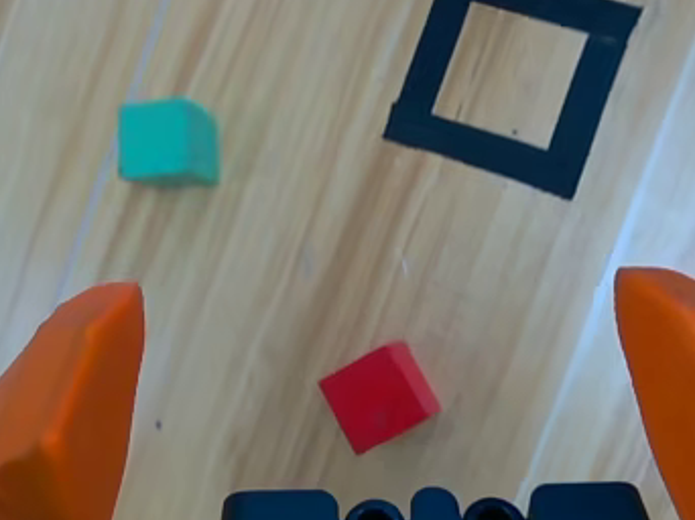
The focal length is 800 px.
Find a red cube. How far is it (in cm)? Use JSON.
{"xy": [381, 395], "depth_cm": 37.5}
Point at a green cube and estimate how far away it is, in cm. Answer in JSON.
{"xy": [167, 147], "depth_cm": 41.6}
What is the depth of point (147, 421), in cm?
45.3
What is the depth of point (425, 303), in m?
0.414
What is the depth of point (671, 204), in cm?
38.3
